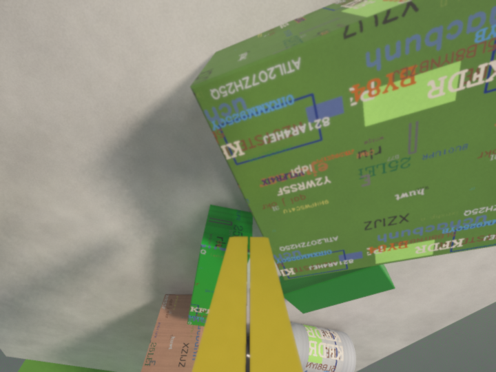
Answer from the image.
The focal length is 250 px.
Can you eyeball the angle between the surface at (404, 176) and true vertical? 90 degrees.
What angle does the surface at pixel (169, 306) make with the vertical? 0 degrees.
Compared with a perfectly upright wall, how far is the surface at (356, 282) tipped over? 90 degrees.
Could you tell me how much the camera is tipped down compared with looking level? 52 degrees.
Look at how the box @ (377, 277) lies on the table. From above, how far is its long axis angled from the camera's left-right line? 36 degrees.
